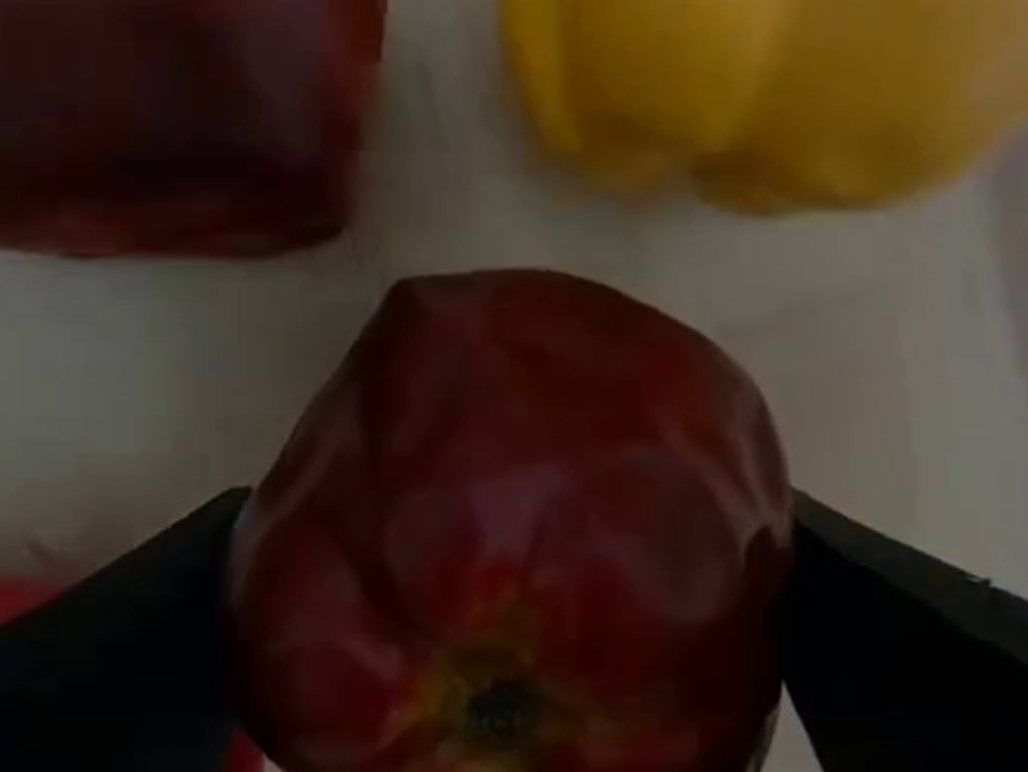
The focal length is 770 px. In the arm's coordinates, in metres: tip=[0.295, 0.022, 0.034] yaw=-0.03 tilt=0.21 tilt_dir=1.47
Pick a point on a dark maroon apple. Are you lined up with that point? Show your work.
Dark maroon apple: at (510, 529)
Going straight down, the gripper lands at: (511, 521)
Offset right in the picture ~ -0.004 m
Offset up in the picture ~ 0.011 m
Picture right, in the arm's axes = (cos(yaw), sin(yaw)) = (cos(-0.03), sin(-0.03)) = (1.000, -0.030)
Picture up, in the arm's axes = (-sin(yaw), cos(yaw)) = (0.030, 1.000)
Move = offset right * picture right + offset up * picture up = -0.004 * (1.000, -0.030) + 0.011 * (0.030, 1.000) = (-0.004, 0.011) m
Goal = tip + move = (0.295, 0.022) + (-0.004, 0.011) = (0.291, 0.033) m
Distance to move = sqrt((-0.004)**2 + 0.011**2) = 0.012 m
Lined up (within 0.02 m)? 0.012 < 0.02, so yes
